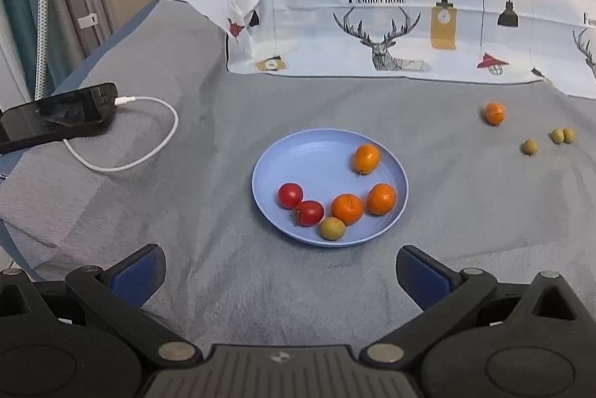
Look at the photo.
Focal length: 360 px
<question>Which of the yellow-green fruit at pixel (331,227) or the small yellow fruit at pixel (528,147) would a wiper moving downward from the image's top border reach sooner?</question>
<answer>the small yellow fruit</answer>
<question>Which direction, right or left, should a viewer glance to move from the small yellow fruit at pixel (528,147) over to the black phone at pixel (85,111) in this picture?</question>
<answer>left</answer>
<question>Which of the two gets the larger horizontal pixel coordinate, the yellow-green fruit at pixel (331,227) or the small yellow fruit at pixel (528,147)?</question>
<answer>the small yellow fruit</answer>
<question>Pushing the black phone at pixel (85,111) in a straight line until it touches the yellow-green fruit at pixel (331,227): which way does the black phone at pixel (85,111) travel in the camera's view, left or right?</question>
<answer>right</answer>
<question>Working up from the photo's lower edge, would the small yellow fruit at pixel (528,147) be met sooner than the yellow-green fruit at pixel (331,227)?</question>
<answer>no</answer>
